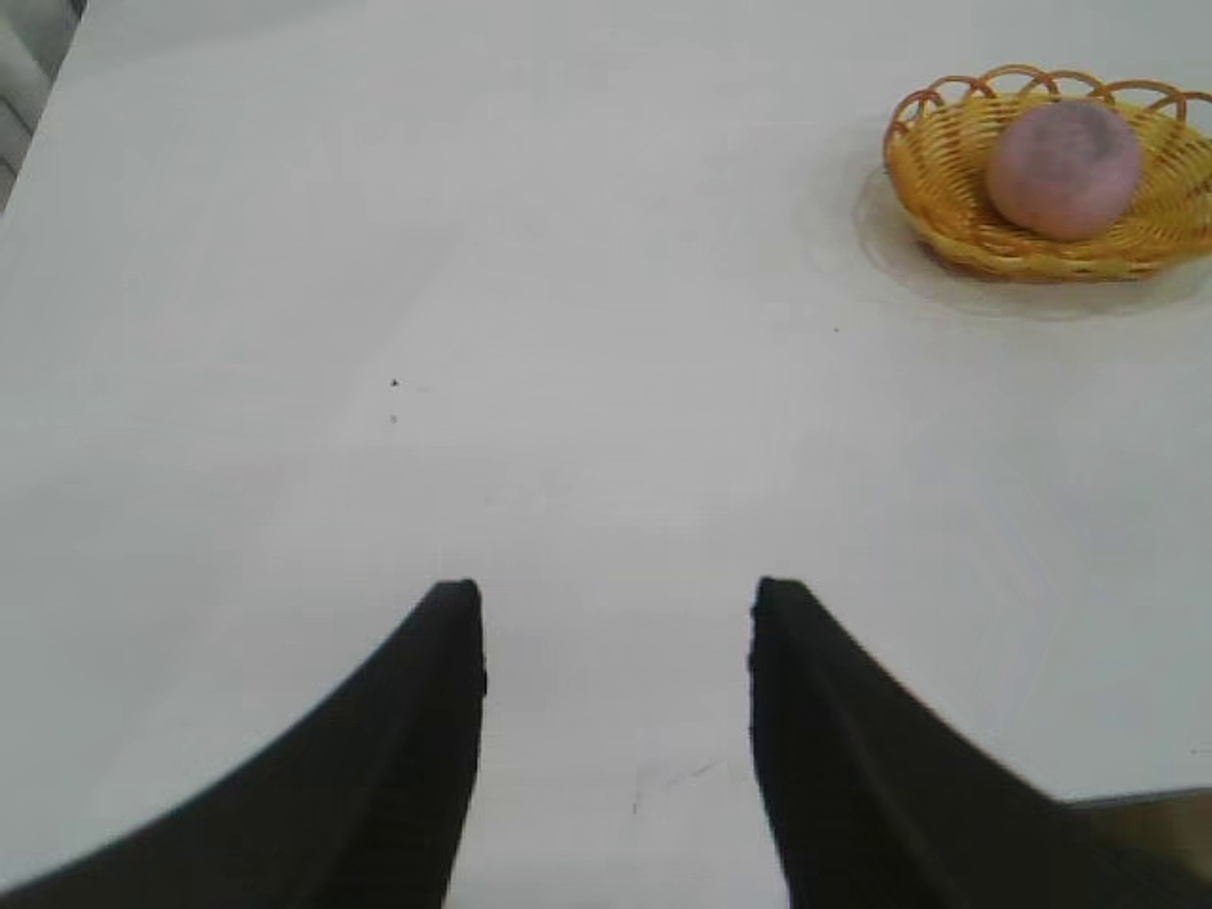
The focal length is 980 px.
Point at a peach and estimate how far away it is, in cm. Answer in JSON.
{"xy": [1061, 169], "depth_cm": 42.3}
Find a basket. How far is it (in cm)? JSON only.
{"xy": [947, 190], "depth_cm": 46.3}
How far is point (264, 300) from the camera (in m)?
0.44
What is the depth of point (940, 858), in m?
0.07
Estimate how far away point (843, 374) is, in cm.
41.4
